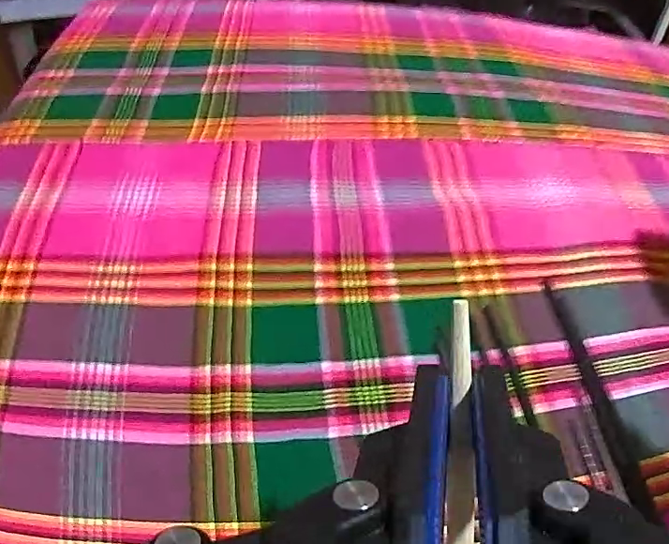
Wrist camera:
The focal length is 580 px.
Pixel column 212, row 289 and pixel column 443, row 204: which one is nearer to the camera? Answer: Pixel column 212, row 289
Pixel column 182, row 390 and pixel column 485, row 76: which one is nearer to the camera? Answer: Pixel column 182, row 390
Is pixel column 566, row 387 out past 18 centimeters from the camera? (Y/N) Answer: Y
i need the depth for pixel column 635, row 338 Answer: 29 centimeters
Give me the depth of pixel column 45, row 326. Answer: 28 centimeters
